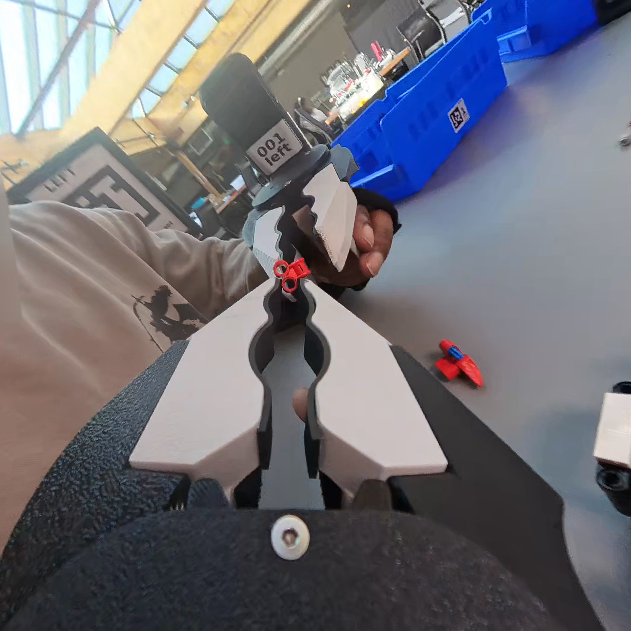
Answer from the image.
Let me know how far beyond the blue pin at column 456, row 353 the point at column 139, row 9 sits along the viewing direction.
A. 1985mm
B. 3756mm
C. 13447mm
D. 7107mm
B
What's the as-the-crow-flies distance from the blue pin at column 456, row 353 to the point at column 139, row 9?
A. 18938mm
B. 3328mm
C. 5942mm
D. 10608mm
C
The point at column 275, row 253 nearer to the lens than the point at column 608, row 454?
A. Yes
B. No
B
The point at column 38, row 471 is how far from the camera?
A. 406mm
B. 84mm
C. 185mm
C
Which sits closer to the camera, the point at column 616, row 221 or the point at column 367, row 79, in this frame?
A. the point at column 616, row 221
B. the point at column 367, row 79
A
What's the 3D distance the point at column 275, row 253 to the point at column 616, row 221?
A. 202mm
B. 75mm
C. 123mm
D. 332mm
A
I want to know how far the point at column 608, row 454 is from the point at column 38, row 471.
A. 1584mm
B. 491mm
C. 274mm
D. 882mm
C
